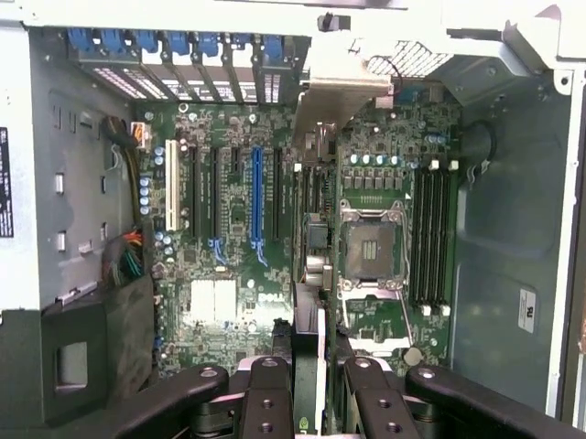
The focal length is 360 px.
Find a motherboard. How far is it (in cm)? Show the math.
Pixel: (251, 215)
Endpoints: (155, 238), (453, 230)
Size in the image = √((453 - 155)² + (238 - 230)²) = 298 px
Physical size ≈ 30.3 cm
Depth = focal length × physical size / size in the image = 360 × 30.3 / 298 = 36.6 cm
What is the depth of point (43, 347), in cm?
21.4
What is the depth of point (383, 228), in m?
0.369
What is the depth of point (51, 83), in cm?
22.3
